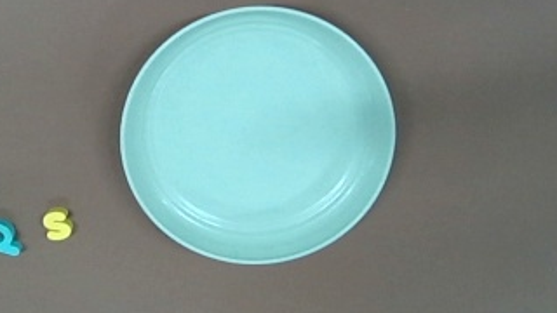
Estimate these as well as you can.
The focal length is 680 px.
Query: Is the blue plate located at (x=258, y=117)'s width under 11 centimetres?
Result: no
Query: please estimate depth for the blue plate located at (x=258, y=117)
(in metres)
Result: Somewhere near 0.500 metres.
